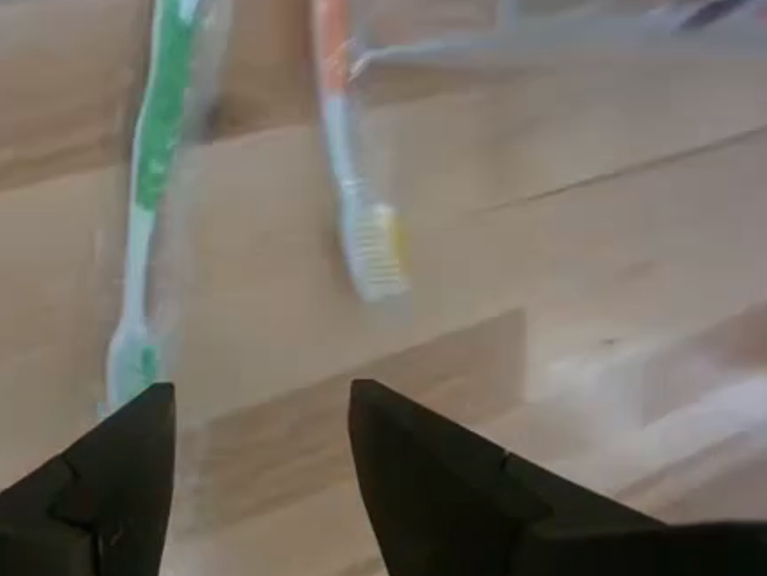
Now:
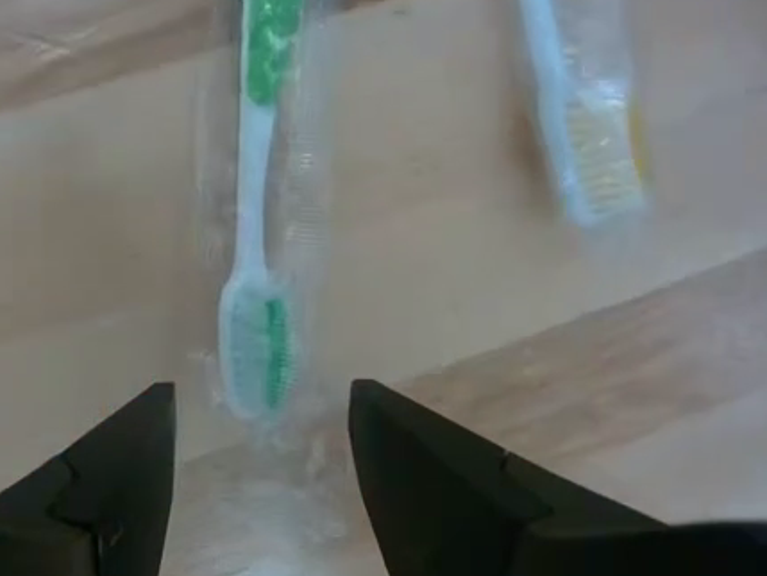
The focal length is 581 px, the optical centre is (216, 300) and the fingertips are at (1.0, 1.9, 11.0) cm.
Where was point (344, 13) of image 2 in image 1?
[204, 146]
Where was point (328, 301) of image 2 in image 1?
[187, 350]
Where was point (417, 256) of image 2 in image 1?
[251, 319]
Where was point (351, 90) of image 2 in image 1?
[209, 200]
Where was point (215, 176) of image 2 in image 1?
[107, 257]
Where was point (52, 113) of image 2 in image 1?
out of view
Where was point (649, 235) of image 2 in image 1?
[408, 309]
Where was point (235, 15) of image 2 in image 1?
[129, 144]
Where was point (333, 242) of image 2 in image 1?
[190, 307]
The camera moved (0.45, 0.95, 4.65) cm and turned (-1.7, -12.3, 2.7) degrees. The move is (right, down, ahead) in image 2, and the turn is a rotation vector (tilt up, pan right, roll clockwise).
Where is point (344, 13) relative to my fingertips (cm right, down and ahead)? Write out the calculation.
Same point in image 1: (204, 146)
Lens distortion: small
Corrected for the turn = (204, 146) rotated by (1.7, 12.3, -2.7) degrees = (323, 122)
Parallax in y = 122 - 13 = 109 px
Pixels from centre = 122 - 300 = -178 px
Depth = (focal length * move down - pixels from centre * move ahead) / parallax = (581 * 0.95 - (-178) * 4.65) / 109 = (551.95 - (-827.7)) / 109 = 1379.65 / 109 = 12.7 cm
Right of the camera = (x - centre x) * depth / focal length = (344 - 216) * 12.7 / 581 = 2.8 cm
Down from the camera = (y - centre y) * depth / focal length = (13 - 300) * 12.7 / 581 = -6.3 cm
From the fingertips = (right, down, depth) - fingertips = (2.8, -6.3, 12.7) - (1.0, 1.9, 11.0) = (1.8, -8.2, 1.7) cm
If I closed now, would that point be between the fingertips? no
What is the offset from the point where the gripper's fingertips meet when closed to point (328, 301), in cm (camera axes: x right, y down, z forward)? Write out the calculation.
Same point in image 1: (187, 350)
Lens distortion: small
Corrected for the turn = (187, 350) rotated by (1.7, 12.3, -2.7) degrees = (315, 331)
Parallax in y = 331 - 301 = 30 px
Pixels from centre = 331 - 300 = 31 px
Depth = (focal length * move down - pixels from centre * move ahead) / parallax = (581 * 0.95 - 31 * 4.65) / 30 = (551.95 - 144.15) / 30 = 407.8 / 30 = 13.6 cm
Right of the camera = (x - centre x) * depth / focal length = (328 - 216) * 13.6 / 581 = 2.6 cm
Down from the camera = (y - centre y) * depth / focal length = (301 - 300) * 13.6 / 581 = 0.0 cm
From the fingertips = (right, down, depth) - fingertips = (2.6, 0.0, 13.6) - (1.0, 1.9, 11.0) = (1.6, -1.9, 2.6) cm
If I closed now, would that point be between the fingertips? no
